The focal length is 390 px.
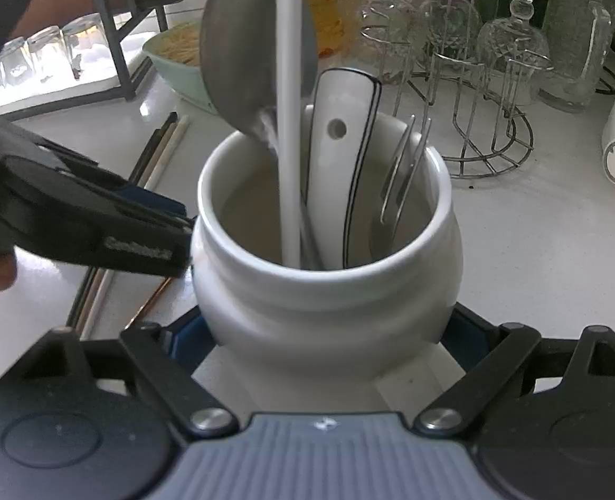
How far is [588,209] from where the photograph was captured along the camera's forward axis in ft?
0.822

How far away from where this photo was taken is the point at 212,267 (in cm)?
8.8

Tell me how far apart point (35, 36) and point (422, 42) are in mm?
478

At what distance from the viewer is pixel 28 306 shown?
8.86 inches

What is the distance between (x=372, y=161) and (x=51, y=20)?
0.525 meters

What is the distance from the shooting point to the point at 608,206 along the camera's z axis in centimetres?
25.0

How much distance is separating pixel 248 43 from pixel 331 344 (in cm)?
7.6

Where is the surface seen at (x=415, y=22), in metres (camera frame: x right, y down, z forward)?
(0.087, -0.185, 0.270)

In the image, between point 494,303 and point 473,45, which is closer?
point 494,303

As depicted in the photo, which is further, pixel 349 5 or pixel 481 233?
pixel 349 5

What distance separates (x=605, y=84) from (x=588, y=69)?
0.201m

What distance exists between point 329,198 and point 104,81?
16.00 inches

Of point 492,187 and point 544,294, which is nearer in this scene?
point 544,294

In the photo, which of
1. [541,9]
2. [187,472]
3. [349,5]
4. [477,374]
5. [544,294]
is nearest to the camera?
[187,472]

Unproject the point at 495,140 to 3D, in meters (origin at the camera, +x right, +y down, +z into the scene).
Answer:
(0.161, -0.091, 0.296)

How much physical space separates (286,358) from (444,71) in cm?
34.7

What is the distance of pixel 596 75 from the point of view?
0.260 m

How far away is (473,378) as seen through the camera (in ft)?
0.219

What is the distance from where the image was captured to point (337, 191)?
0.103 m

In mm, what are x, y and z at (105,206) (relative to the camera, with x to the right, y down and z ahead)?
(-72, -14, 125)

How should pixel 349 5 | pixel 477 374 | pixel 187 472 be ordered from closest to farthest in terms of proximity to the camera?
pixel 187 472
pixel 477 374
pixel 349 5

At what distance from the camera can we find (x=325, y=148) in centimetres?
10.1

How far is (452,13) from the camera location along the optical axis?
0.873ft
